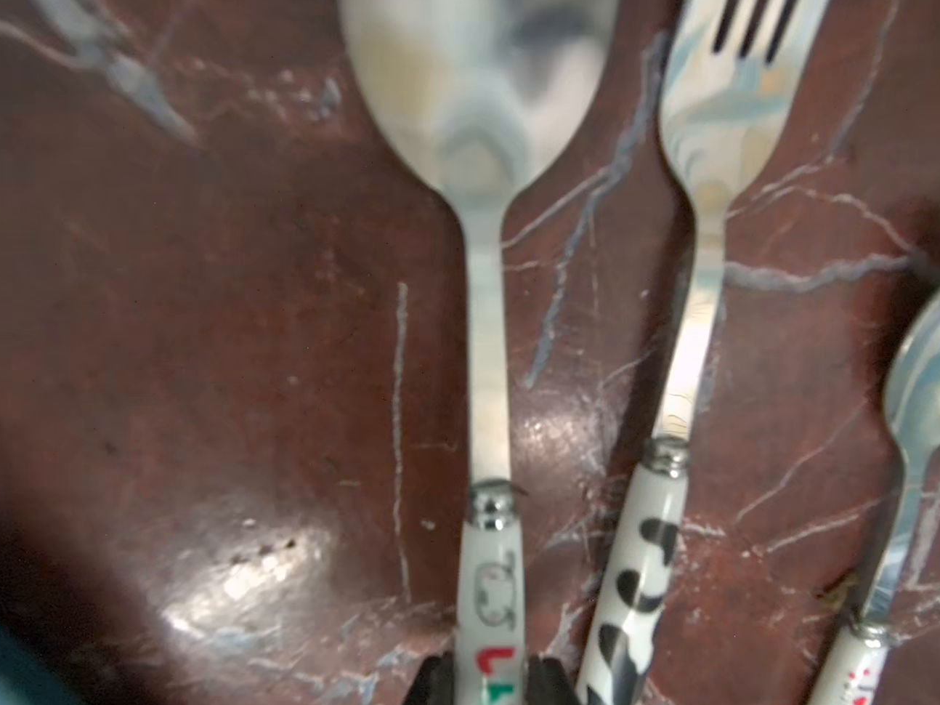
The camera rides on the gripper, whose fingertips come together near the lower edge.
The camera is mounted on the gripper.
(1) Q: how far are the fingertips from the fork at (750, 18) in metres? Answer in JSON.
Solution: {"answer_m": 0.114}
